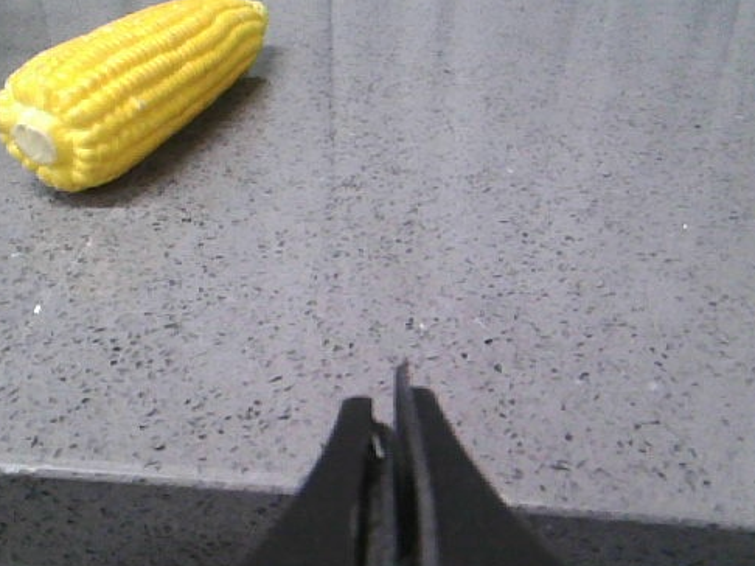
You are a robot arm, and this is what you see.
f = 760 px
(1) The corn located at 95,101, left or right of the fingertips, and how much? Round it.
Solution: Best guess: 0.10 meters left.
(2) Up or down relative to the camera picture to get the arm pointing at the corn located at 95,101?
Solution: Up, in its own frame.
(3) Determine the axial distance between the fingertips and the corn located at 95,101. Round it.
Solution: Close to 0.17 meters.
